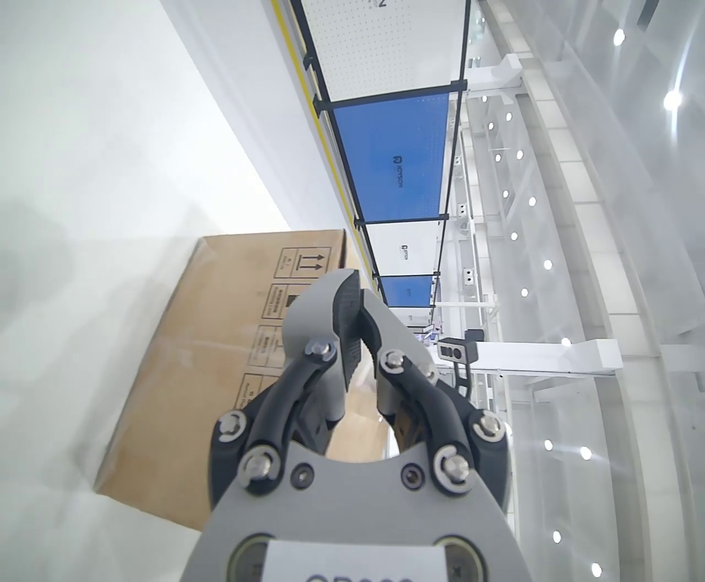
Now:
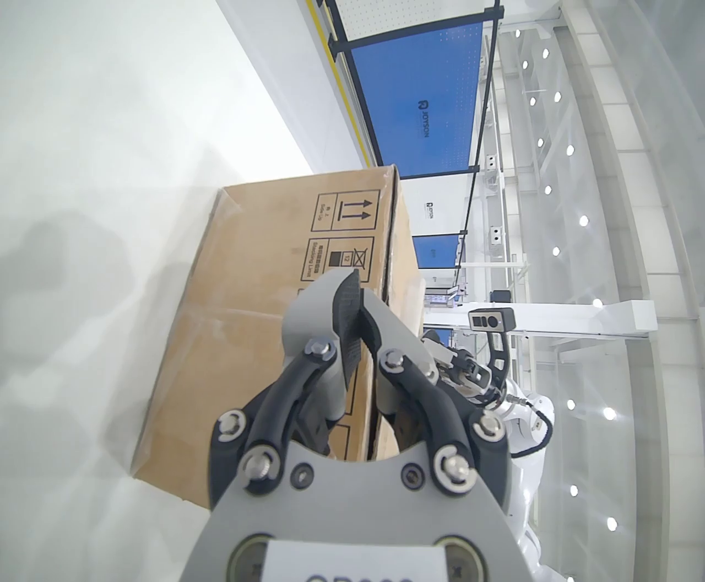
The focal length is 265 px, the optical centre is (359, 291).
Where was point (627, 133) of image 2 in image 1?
[584, 186]
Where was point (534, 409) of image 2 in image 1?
hidden
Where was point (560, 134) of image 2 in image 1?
[523, 186]
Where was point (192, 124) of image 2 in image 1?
[179, 186]
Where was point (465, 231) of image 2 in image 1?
[438, 272]
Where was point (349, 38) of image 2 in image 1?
[332, 100]
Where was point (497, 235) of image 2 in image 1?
[469, 276]
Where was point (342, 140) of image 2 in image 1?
[322, 187]
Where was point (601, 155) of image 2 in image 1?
[560, 206]
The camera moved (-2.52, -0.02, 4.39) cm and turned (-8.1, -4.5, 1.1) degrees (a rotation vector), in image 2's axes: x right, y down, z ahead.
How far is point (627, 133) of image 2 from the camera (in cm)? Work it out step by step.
In image 1: (584, 186)
Lens distortion: too large to triangulate
Estimated depth ≈ 412.9 cm
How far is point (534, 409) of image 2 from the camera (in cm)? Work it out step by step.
In image 1: hidden, so can't triangulate
Estimated depth ≈ 38.5 cm
